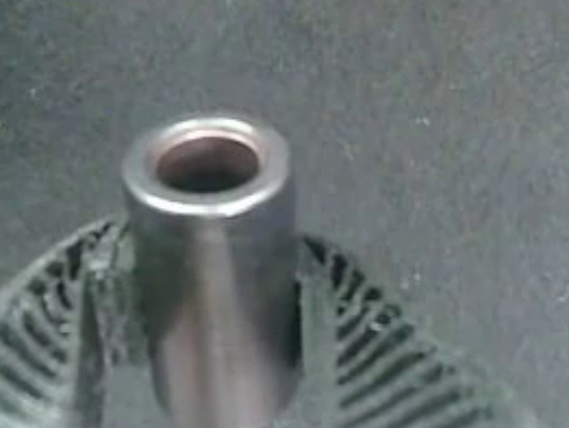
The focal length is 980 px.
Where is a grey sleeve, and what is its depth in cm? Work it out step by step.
Pixel: (211, 261)
Edge pixels: (135, 285), (295, 269)
Span in pixels = sqrt((295 - 135)**2 + (285 - 269)**2) = 161 px
Real span ~ 1.9 cm
Distance = focal length * real span / span in pixels = 980 * 1.9 / 161 = 11.6 cm
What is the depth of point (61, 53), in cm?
21.6
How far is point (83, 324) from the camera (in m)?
0.108
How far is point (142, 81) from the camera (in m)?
0.214
